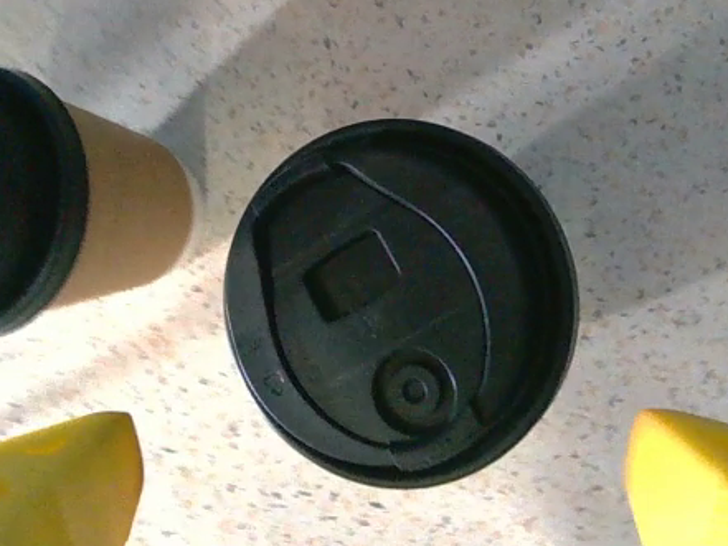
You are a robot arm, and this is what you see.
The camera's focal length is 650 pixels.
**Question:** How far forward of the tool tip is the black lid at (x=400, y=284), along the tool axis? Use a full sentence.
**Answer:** The forward distance from the fingertips along the gripper's axis to the black lid at (x=400, y=284) is 52 millimetres.

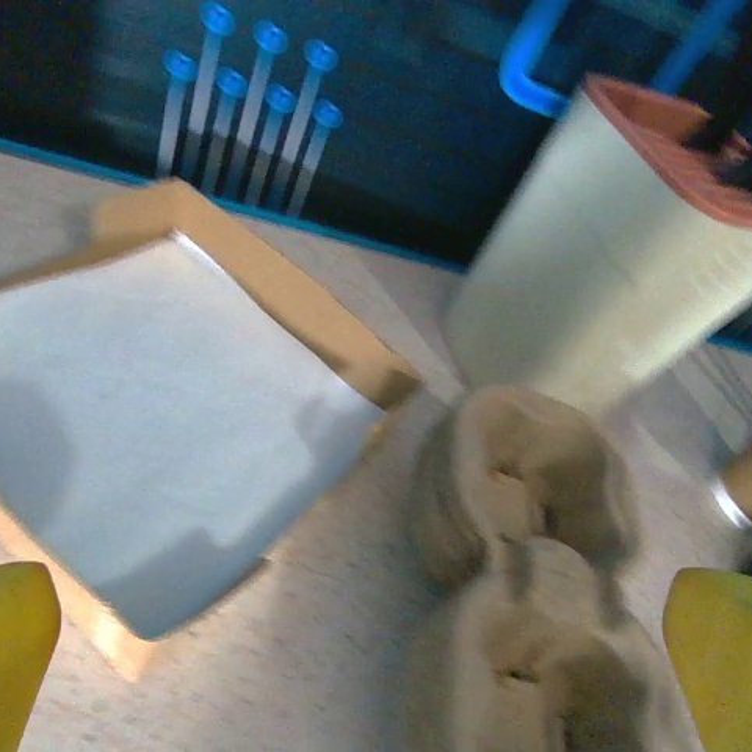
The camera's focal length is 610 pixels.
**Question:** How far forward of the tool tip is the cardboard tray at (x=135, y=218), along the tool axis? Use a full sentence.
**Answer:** The forward distance from the fingertips along the gripper's axis to the cardboard tray at (x=135, y=218) is 320 millimetres.

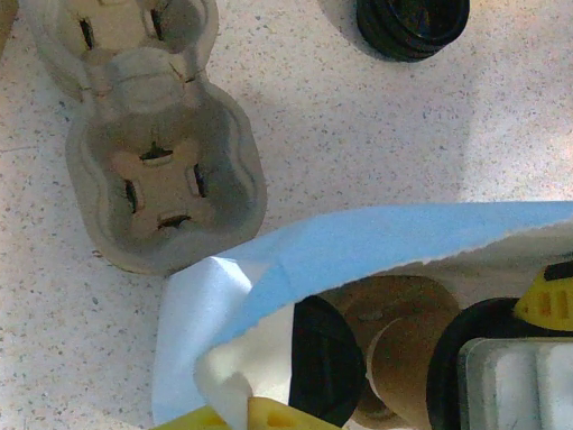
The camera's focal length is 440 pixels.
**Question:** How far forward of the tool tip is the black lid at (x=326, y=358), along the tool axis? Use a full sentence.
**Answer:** The forward distance from the fingertips along the gripper's axis to the black lid at (x=326, y=358) is 114 millimetres.

